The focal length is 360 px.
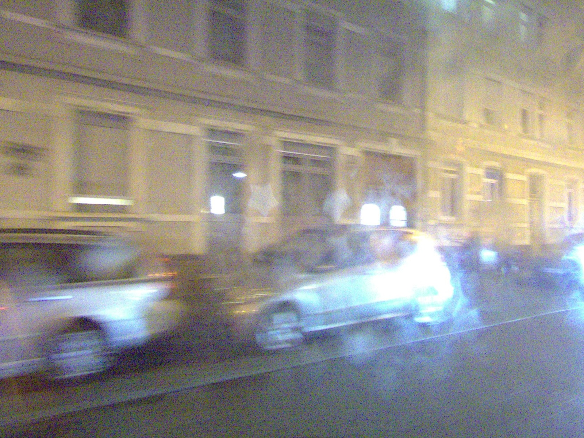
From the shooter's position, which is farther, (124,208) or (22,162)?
(124,208)

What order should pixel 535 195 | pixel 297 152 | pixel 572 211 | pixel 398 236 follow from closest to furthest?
pixel 398 236
pixel 297 152
pixel 535 195
pixel 572 211

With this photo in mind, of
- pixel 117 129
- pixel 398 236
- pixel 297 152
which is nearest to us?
pixel 398 236

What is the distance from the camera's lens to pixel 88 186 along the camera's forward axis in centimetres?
778

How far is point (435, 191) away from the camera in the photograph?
39.6ft

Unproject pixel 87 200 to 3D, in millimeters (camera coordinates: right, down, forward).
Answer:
(-4233, -376, 7791)

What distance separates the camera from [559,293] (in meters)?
8.64

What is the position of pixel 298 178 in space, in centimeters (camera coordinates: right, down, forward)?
(19, -111, 1030)

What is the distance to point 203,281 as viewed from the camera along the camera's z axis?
339 inches

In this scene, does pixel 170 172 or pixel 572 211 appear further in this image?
pixel 572 211

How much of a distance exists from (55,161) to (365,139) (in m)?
7.72

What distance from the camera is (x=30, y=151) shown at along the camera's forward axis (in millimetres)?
7233

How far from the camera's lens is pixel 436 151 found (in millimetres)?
12225

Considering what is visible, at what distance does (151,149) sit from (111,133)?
842 millimetres

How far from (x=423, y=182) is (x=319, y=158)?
12.8 ft

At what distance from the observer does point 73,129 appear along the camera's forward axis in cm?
771

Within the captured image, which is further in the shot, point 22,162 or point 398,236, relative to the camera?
point 22,162

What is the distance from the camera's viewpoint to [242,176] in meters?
9.37

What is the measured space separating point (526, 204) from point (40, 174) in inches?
667

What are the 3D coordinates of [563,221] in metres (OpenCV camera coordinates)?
(12.53, 0.13, 15.81)

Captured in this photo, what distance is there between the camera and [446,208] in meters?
12.7

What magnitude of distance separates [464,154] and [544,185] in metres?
5.52

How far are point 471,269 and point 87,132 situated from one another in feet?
39.2
